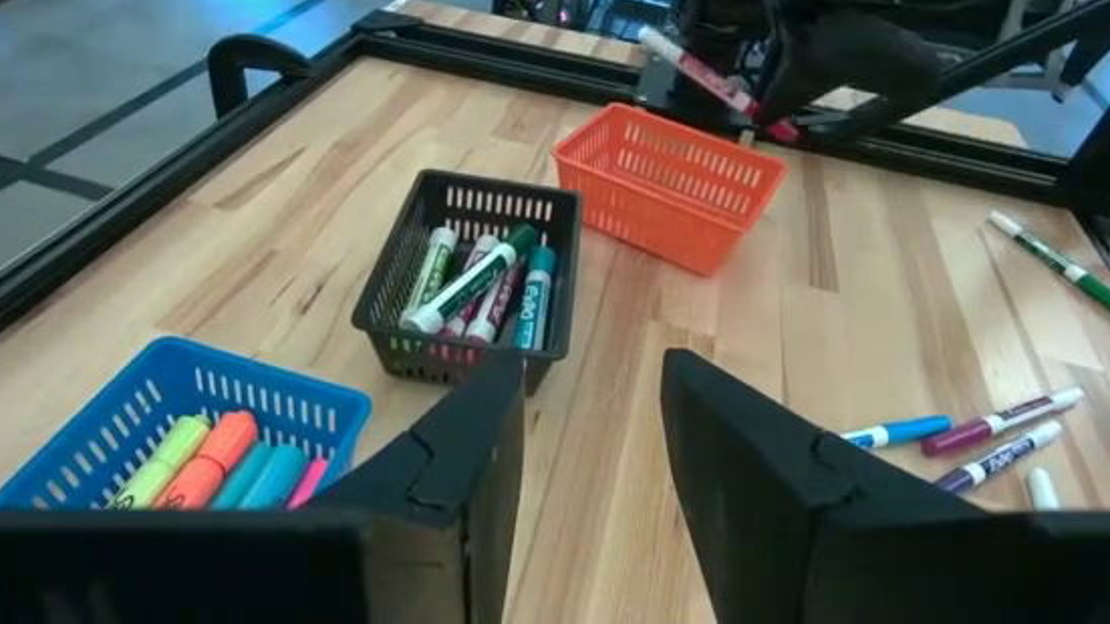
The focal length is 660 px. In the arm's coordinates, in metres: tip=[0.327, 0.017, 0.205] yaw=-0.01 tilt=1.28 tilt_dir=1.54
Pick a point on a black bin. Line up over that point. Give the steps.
Black bin: at (476, 282)
Spot straight below the gripper: below the picture
Gap right in the picture ~ -0.037 m
Gap up in the picture ~ 0.240 m
Picture right, in the arm's axes = (cos(yaw), sin(yaw)) = (cos(-0.01), sin(-0.01)) = (1.000, -0.010)
Picture up, in the arm's axes = (-sin(yaw), cos(yaw)) = (0.010, 1.000)
Move = gap right * picture right + gap up * picture up = -0.037 * (1.000, -0.010) + 0.240 * (0.010, 1.000) = (-0.035, 0.240) m
Goal = tip + move = (0.327, 0.017) + (-0.035, 0.240) = (0.292, 0.257) m
Length of the move = sqrt((-0.035)**2 + 0.240**2) = 0.243 m
Lined up to begin with (within 0.02 m)? 0.243 >= 0.02, so no
